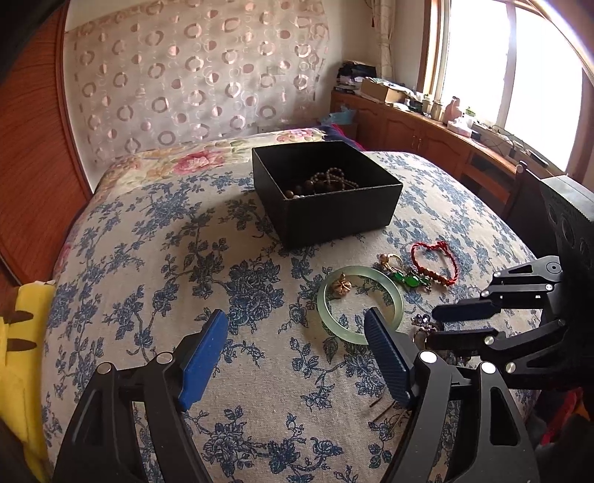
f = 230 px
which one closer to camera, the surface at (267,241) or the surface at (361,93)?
The surface at (267,241) is closest.
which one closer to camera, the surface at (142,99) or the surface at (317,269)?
The surface at (317,269) is closest.
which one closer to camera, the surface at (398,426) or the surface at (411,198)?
The surface at (398,426) is closest.
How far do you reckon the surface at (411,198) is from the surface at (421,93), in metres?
Just about 1.899m.
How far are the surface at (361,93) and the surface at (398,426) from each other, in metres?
2.147m
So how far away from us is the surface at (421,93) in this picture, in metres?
Looks like 1.374m.
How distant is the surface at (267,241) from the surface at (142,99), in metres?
The distance is about 2.035m.
